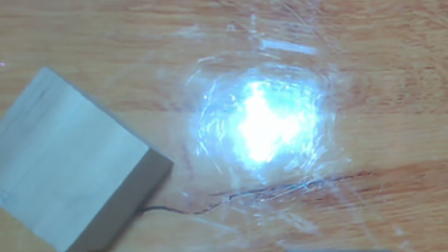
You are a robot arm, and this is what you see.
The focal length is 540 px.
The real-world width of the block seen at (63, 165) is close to 7.6cm.
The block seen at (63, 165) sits 23.8cm from the camera.
